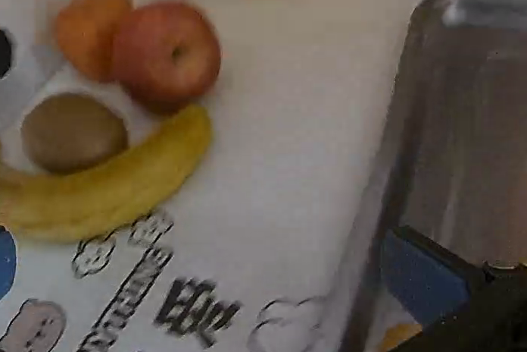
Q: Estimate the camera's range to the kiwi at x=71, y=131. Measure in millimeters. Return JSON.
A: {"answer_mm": 325}
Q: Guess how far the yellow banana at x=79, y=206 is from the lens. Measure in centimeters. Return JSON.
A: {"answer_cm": 29.6}
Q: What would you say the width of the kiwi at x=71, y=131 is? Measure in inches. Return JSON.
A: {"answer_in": 2.3}
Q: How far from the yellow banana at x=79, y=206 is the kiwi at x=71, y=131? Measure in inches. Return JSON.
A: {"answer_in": 1.9}
